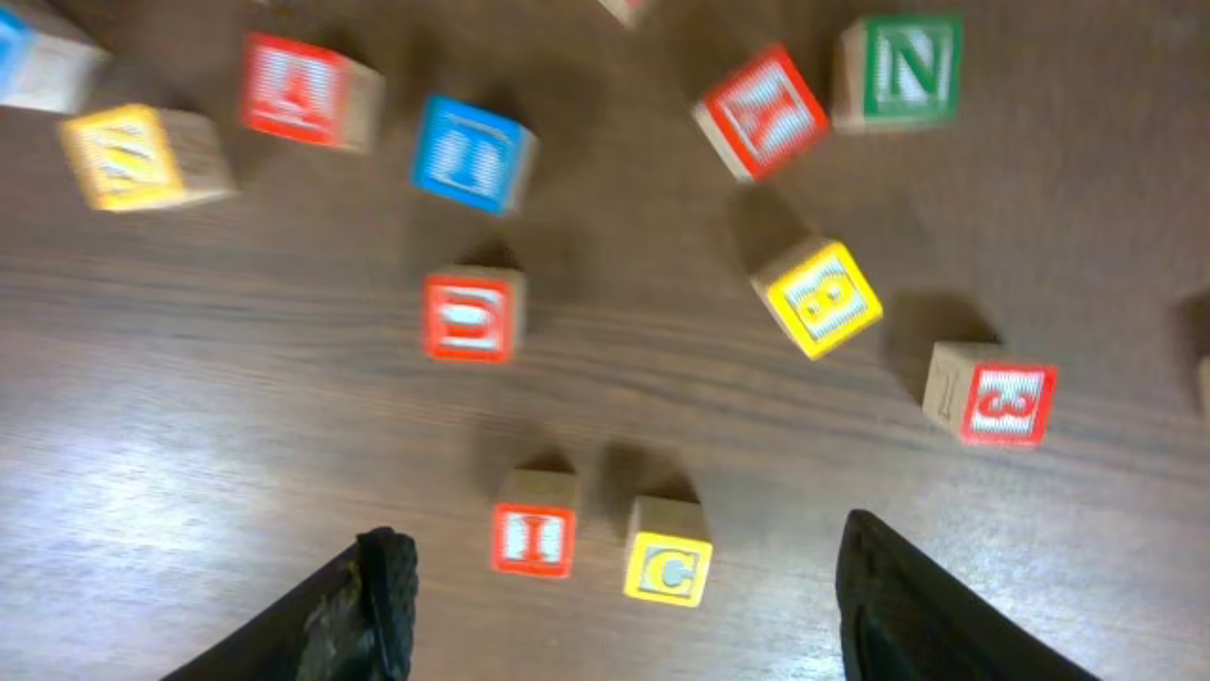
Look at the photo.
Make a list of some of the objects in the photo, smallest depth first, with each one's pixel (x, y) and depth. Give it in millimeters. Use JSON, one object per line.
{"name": "green letter block", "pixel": [897, 70], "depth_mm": 194}
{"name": "red letter block", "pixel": [764, 114], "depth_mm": 198}
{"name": "red letter block", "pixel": [297, 91], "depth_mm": 202}
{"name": "blue letter block", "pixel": [467, 154], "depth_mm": 205}
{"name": "yellow letter block", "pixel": [129, 157], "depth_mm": 209}
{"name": "yellow letter block", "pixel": [815, 290], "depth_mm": 212}
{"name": "red letter block", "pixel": [475, 314], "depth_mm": 219}
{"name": "red letter block", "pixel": [982, 394], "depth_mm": 219}
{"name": "red letter block", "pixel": [534, 517], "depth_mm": 238}
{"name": "yellow letter block", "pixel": [670, 549], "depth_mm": 239}

